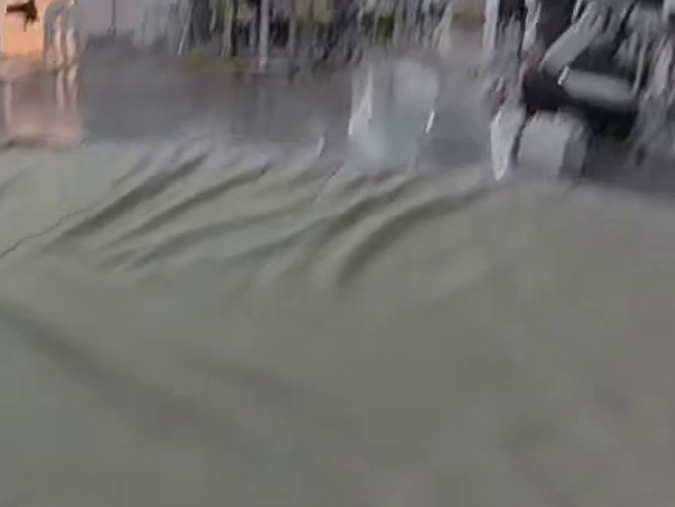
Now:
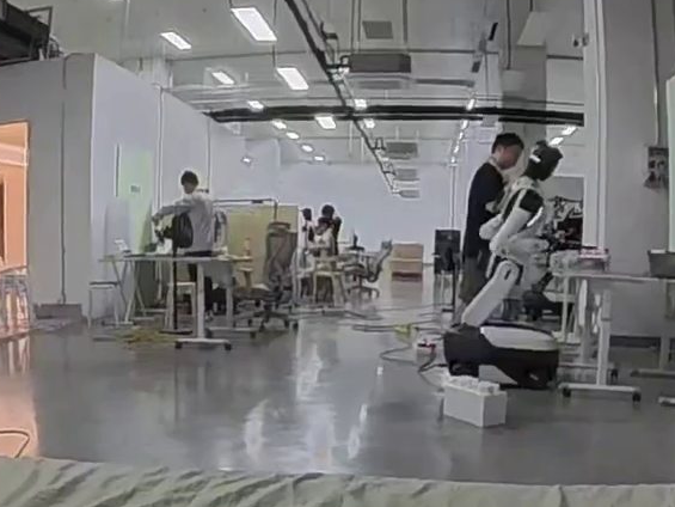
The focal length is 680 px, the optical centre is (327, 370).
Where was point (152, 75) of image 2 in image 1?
out of view
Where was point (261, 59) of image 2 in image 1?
out of view
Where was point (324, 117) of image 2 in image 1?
out of view
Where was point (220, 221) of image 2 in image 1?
out of view
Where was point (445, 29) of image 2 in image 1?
out of view
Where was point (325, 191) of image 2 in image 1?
out of view
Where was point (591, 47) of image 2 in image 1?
out of view
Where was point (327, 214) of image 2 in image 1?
out of view
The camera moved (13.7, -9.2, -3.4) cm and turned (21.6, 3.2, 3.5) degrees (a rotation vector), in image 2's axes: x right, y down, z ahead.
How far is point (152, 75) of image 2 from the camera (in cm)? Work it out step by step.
In image 1: out of view, so can't triangulate
Depth ≈ 736.1 cm
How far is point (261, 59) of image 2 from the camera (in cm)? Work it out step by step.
In image 1: out of view, so can't triangulate
Depth ≈ 743.6 cm
